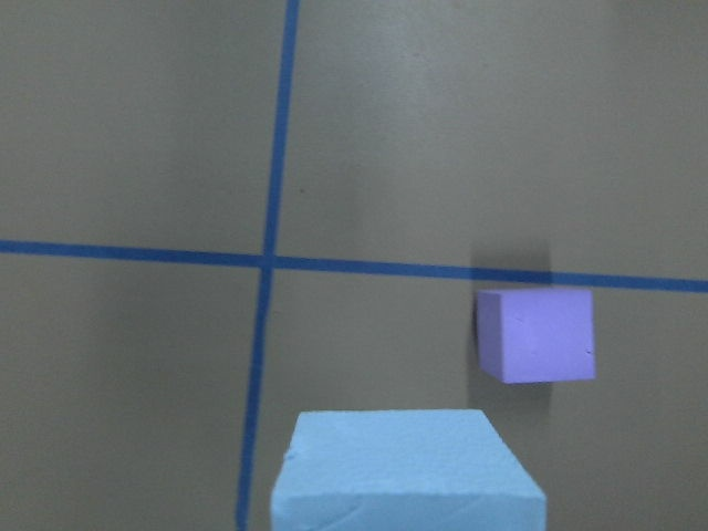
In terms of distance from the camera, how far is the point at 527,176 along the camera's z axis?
1.333 ft

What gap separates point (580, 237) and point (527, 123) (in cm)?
10.0

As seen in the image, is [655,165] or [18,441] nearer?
[18,441]

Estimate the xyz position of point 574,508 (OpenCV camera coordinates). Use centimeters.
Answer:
(17.3, 19.2, 40.0)

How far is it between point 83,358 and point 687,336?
1.552 ft

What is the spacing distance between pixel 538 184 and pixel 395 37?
163 millimetres

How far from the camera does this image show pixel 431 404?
397 mm

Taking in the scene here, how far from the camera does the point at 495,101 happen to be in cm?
40.7

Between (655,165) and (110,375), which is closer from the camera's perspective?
(110,375)

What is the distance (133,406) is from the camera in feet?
1.267

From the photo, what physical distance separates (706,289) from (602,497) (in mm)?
186

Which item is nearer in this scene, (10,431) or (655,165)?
(10,431)

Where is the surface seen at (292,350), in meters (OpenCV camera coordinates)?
(-0.048, 0.067, 0.393)

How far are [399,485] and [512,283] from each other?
32.0 cm

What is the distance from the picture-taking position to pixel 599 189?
40.8 cm

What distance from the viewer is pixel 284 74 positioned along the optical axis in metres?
0.401

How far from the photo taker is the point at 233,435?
388 mm

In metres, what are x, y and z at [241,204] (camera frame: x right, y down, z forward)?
(-0.087, -0.046, 0.395)

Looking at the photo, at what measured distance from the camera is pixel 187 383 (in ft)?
1.275

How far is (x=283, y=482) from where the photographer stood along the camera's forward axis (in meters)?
0.107

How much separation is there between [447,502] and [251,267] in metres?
0.311
